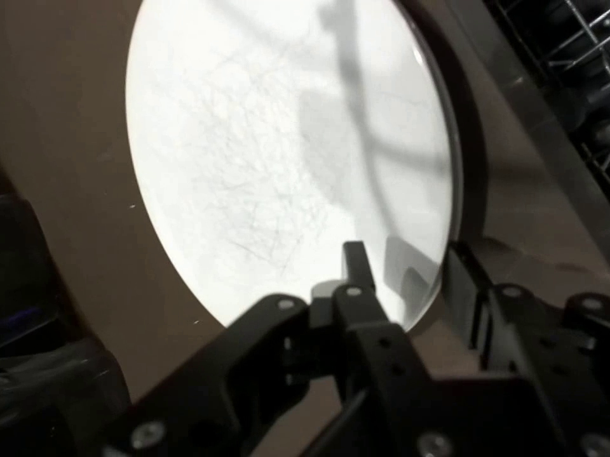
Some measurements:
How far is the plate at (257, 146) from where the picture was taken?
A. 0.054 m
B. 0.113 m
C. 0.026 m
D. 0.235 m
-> D. 0.235 m
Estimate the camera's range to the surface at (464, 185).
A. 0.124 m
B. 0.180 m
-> B. 0.180 m
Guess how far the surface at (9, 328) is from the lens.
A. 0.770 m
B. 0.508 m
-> B. 0.508 m
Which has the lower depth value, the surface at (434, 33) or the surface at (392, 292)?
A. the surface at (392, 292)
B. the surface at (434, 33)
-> B. the surface at (434, 33)
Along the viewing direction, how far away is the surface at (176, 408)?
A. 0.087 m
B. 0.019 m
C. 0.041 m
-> A. 0.087 m
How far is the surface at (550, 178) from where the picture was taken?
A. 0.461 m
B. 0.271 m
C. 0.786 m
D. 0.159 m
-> D. 0.159 m
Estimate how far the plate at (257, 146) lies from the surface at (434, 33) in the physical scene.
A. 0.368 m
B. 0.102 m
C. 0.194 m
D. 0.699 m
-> B. 0.102 m
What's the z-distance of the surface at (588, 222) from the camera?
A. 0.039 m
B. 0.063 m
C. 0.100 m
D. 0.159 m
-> D. 0.159 m
